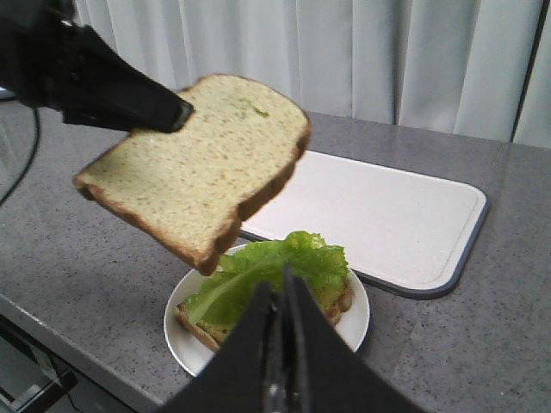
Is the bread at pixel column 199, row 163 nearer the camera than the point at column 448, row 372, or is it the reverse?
The bread at pixel column 199, row 163.
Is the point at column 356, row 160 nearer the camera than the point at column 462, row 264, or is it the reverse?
The point at column 462, row 264.
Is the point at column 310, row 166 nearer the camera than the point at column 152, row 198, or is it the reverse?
The point at column 152, row 198.
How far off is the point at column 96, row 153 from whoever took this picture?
754 millimetres.
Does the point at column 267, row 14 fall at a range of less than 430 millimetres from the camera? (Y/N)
N.
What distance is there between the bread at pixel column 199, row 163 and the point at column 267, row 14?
659 millimetres.
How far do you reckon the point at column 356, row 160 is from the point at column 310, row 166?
81 millimetres.
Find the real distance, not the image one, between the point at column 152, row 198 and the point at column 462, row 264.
329 millimetres.
